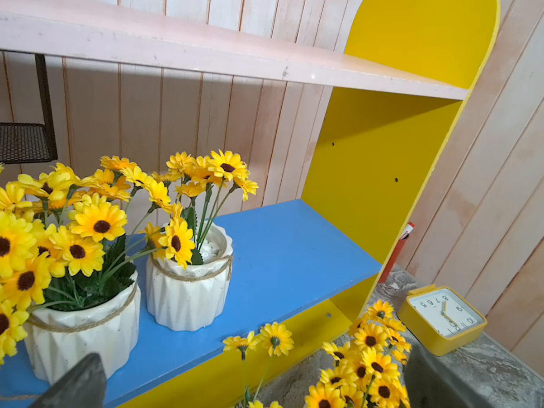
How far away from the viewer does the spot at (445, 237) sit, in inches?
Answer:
30.1 inches
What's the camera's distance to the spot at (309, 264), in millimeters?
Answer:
455 millimeters
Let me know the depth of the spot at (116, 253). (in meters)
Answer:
0.257 meters
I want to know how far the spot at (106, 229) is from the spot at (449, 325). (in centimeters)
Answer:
61.8 centimeters
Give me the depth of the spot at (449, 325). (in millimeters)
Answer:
595 millimeters
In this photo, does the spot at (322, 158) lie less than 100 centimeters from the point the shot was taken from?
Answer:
yes
